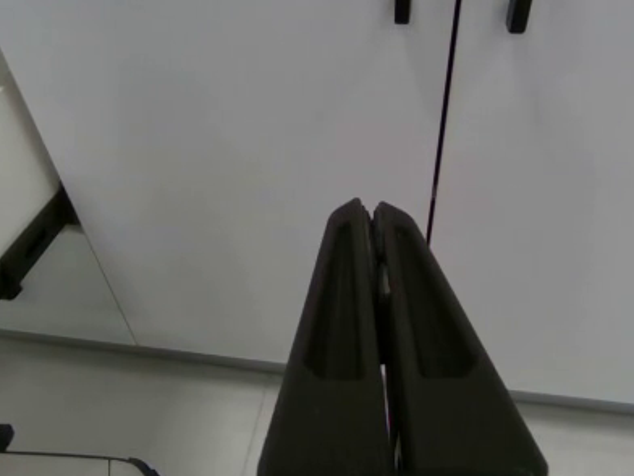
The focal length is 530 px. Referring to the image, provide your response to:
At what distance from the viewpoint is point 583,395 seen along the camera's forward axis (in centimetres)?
61.6

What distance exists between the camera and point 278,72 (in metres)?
0.41

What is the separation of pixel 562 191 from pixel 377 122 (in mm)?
163

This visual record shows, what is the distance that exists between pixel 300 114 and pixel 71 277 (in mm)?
396

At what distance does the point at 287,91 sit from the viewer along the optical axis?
42.0 cm

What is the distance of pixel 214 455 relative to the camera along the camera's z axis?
2.388 feet

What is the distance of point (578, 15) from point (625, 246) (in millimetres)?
217

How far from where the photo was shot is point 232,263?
577 millimetres

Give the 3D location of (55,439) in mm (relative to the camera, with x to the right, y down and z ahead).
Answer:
(-367, 284, 760)

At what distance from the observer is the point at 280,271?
22.42 inches

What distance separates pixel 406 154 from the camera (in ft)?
1.43

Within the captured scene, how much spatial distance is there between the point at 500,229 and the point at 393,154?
122 millimetres

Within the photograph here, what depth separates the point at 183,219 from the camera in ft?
1.79

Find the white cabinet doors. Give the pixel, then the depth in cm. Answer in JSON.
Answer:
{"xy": [579, 169], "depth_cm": 41.2}

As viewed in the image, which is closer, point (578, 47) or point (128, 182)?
point (578, 47)

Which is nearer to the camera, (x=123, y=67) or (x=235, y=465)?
(x=123, y=67)

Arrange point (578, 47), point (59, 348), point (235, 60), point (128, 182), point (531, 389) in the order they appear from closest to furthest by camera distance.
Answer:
1. point (578, 47)
2. point (235, 60)
3. point (128, 182)
4. point (531, 389)
5. point (59, 348)

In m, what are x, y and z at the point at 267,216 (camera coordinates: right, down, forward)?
(-0.047, -0.021, 0.518)
